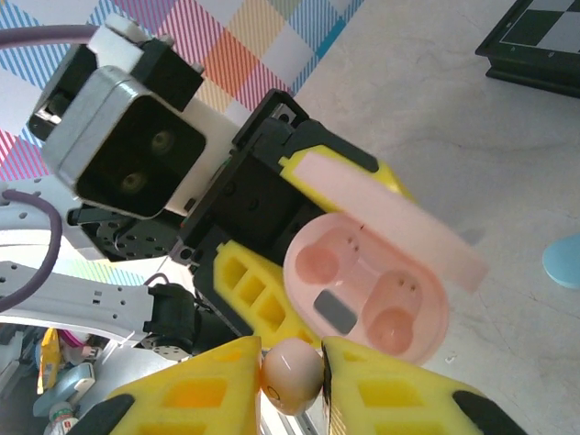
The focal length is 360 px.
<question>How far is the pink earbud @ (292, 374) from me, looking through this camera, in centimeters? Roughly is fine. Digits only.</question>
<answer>8</answer>
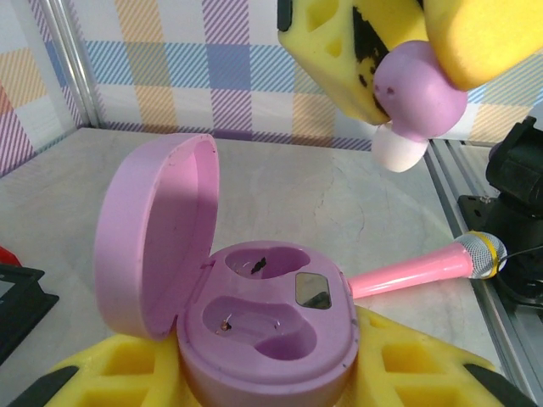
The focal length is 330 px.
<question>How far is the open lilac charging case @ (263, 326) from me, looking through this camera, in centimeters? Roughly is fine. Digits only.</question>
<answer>7</answer>
